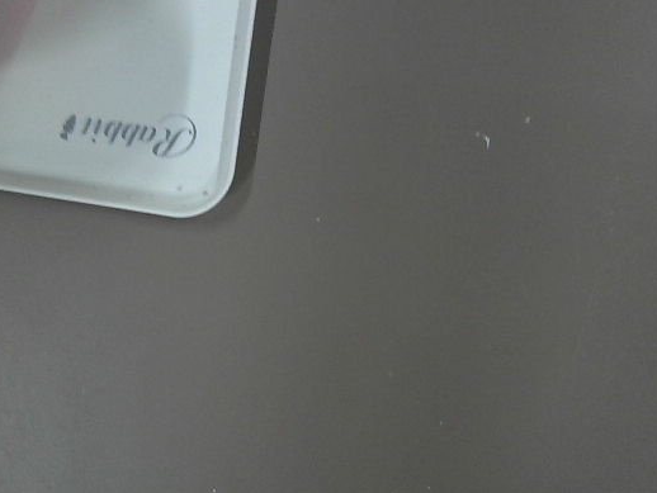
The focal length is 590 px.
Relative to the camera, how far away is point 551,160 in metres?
0.356

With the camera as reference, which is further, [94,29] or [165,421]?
[165,421]

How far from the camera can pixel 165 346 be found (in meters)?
0.390

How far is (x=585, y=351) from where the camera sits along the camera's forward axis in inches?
14.77

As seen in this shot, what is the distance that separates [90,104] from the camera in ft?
1.193

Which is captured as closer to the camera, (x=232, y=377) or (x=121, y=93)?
(x=121, y=93)

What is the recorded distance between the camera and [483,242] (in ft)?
1.204

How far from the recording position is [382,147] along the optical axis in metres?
0.361

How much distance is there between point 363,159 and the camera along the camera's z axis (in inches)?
14.27

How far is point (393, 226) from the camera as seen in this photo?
0.368m

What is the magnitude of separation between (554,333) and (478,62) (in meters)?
0.172

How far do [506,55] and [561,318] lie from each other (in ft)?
0.533

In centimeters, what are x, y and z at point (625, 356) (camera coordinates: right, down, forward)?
(18.4, 6.9, 37.4)

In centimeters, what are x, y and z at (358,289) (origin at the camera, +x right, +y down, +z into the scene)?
(1.9, 2.7, 37.6)

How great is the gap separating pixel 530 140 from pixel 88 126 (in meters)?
0.271

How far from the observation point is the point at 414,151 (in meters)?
0.360

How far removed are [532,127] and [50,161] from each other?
11.74 inches

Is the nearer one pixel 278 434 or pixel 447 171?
pixel 447 171

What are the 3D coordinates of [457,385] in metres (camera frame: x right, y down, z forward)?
(0.083, 0.090, 0.383)

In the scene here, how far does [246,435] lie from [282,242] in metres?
0.136

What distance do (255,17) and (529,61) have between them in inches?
6.37
